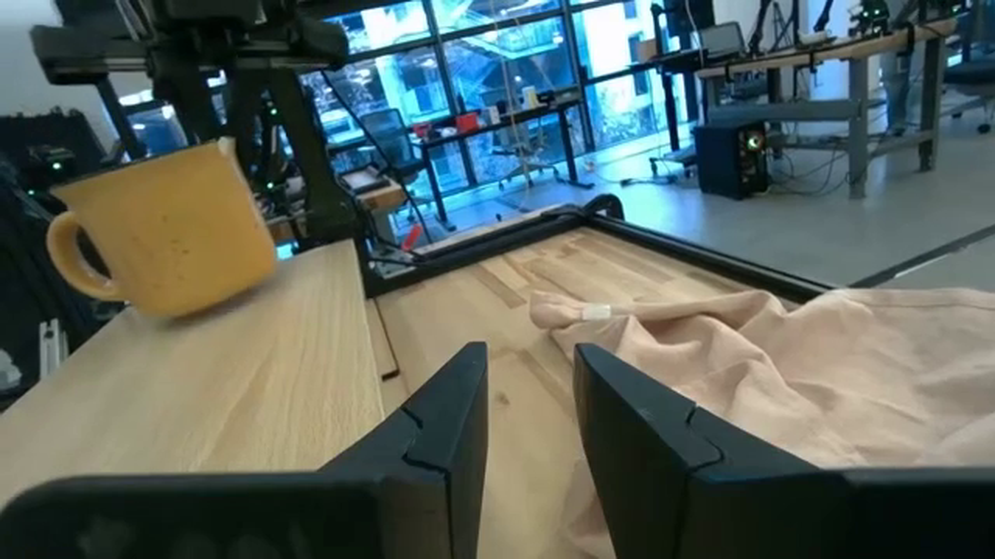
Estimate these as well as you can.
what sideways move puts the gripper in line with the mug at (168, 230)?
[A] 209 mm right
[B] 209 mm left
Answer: B
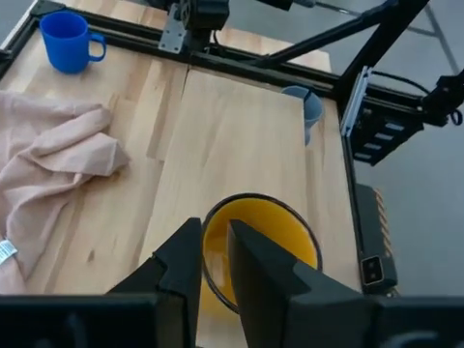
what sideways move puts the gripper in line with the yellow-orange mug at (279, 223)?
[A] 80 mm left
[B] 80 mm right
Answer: B
